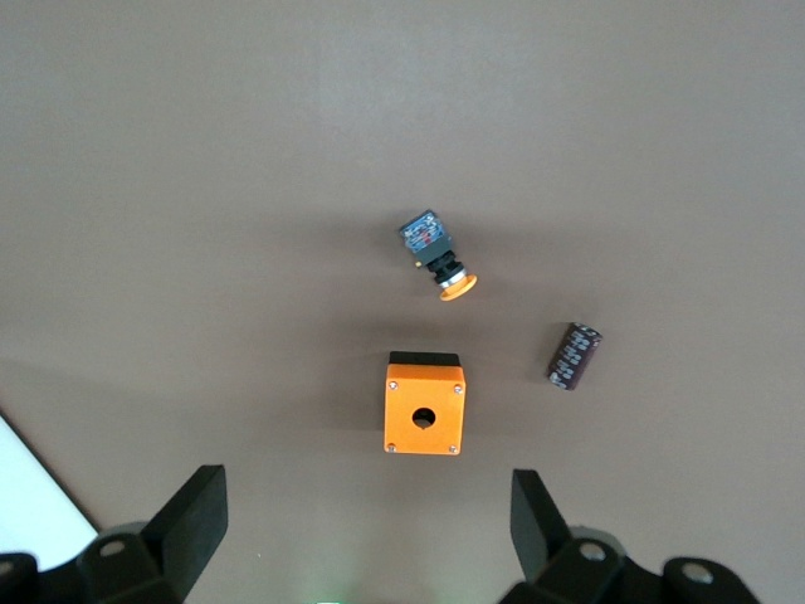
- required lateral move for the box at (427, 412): Right
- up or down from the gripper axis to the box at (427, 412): Down
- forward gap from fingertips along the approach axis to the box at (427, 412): 30 centimeters
